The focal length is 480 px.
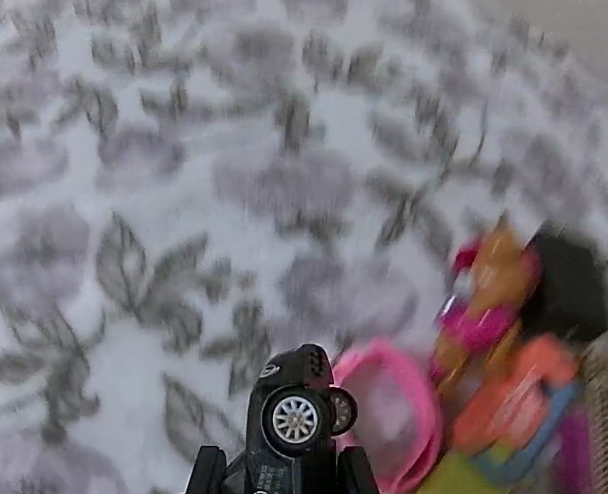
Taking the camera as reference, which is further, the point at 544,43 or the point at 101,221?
the point at 544,43

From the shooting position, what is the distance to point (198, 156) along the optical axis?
25.9 centimetres

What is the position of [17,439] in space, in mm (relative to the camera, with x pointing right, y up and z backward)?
(-129, -81, -173)

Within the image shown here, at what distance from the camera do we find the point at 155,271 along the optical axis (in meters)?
0.22

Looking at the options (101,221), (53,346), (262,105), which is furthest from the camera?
(262,105)

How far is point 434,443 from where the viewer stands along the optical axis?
0.585 ft

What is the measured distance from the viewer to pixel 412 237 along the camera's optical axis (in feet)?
0.80

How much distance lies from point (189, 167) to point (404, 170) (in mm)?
118

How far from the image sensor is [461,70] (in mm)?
319

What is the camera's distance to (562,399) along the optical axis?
0.19 metres

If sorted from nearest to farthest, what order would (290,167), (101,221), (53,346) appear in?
(53,346)
(101,221)
(290,167)

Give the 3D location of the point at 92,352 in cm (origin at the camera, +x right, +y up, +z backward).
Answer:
(-9.6, -4.5, -19.8)

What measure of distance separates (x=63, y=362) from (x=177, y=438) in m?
0.07

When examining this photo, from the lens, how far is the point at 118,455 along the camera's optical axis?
6.95 inches

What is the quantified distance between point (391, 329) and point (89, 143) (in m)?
0.20

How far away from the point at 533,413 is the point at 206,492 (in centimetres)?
15.6

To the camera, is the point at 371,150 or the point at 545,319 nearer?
the point at 545,319

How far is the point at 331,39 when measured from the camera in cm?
32.2

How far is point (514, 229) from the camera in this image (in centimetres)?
25.3

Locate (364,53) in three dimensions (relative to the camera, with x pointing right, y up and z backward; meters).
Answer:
(0.043, 0.137, -0.316)

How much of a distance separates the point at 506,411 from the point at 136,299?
0.569 feet

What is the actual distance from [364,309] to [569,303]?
10.1 cm

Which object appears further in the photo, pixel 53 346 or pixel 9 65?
pixel 9 65
